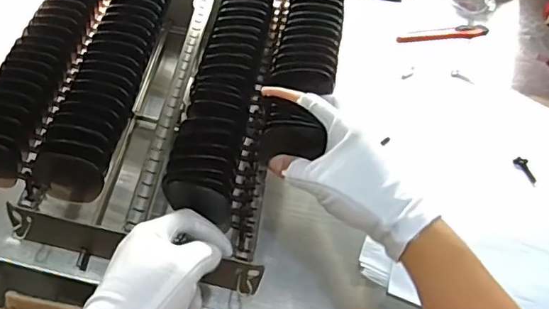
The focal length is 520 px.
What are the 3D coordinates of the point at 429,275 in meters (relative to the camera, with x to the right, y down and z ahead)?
(0.096, 0.076, 0.369)

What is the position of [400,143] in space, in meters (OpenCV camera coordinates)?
(0.125, -0.014, 0.570)

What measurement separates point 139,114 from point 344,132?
0.753 feet

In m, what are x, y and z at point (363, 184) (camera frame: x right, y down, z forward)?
(0.059, 0.019, 0.386)

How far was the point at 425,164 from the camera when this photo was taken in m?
0.558

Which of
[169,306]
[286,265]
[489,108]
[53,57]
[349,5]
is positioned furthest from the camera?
[349,5]

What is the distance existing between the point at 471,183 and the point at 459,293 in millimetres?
222

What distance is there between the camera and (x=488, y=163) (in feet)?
1.899

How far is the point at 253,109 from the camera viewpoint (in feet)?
1.518

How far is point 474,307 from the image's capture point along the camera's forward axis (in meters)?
0.350

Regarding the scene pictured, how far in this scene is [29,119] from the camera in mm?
388

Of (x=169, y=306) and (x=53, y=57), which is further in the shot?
(x=53, y=57)

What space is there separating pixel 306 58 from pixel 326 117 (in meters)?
0.081

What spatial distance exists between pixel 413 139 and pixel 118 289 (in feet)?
1.199

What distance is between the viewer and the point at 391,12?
2.353 ft

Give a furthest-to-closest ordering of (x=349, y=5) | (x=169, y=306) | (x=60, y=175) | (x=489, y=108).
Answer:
(x=349, y=5)
(x=489, y=108)
(x=60, y=175)
(x=169, y=306)

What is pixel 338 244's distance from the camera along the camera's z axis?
0.542m

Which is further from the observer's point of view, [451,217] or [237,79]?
[451,217]

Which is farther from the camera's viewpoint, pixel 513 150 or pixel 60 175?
pixel 513 150

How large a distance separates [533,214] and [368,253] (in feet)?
0.548

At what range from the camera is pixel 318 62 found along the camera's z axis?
46.3 cm

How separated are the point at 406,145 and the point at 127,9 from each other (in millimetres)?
315

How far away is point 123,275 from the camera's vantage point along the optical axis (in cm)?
32.4
